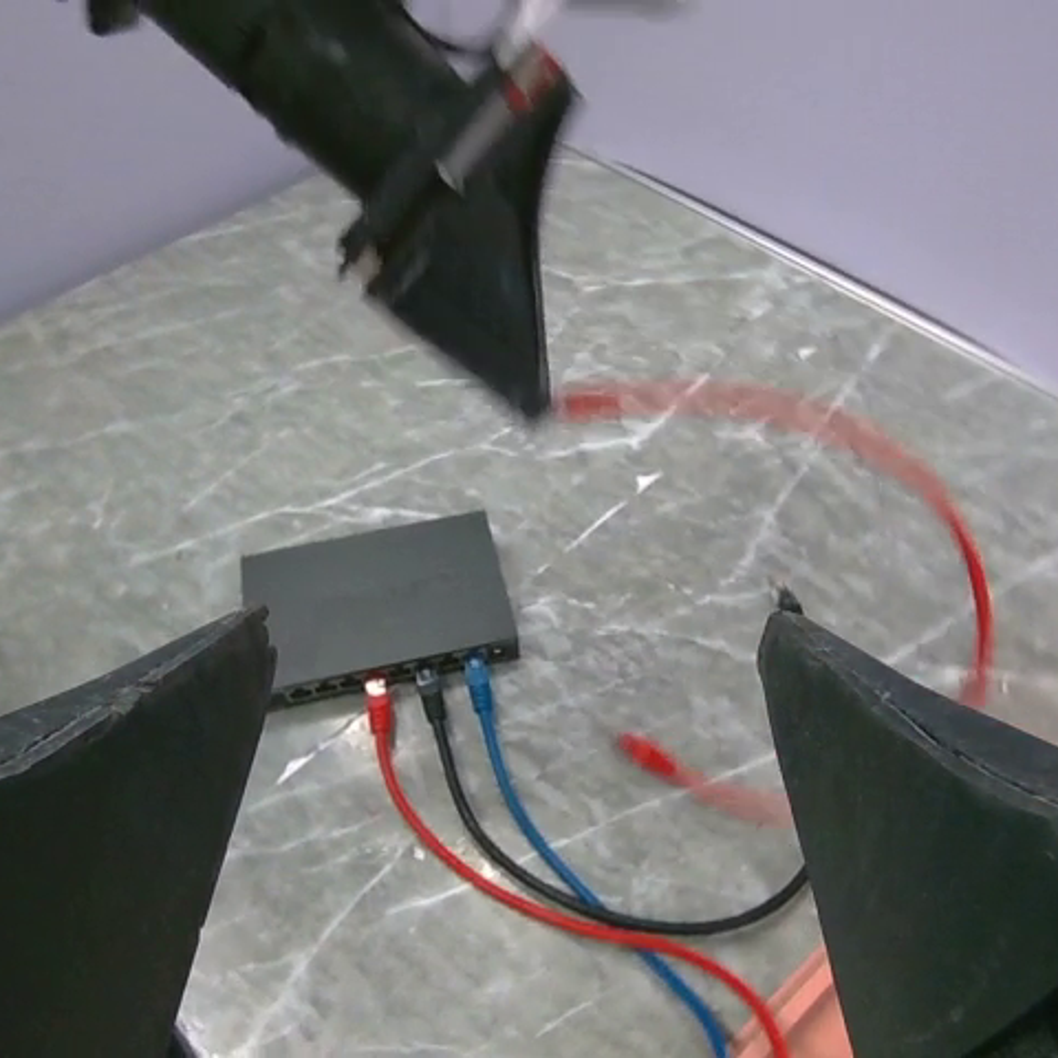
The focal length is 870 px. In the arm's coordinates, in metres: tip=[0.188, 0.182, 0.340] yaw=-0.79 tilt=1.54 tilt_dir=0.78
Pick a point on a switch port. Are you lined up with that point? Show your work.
Switch port: at (340, 679)
Spot straight below the gripper: (552, 995)
Gap right in the image ≈ -0.122 m
Gap up in the image ≈ 0.160 m
Image right, in the arm's axes = (cos(yaw), sin(yaw)) = (cos(-0.79), sin(-0.79)) = (0.704, -0.710)
Image up, in the arm's axes = (-sin(yaw), cos(yaw)) = (0.710, 0.704)
Move = gap right × image right + gap up × image up = -0.122 × (0.704, -0.710) + 0.160 × (0.710, 0.704) = (0.028, 0.199) m
Goal = tip + move = (0.188, 0.182) + (0.028, 0.199) = (0.216, 0.381) m
Length of the move = √(0.028² + 0.199²) = 0.201 m
Lined up (within 0.02 m)? 0.201 ≥ 0.02, so no
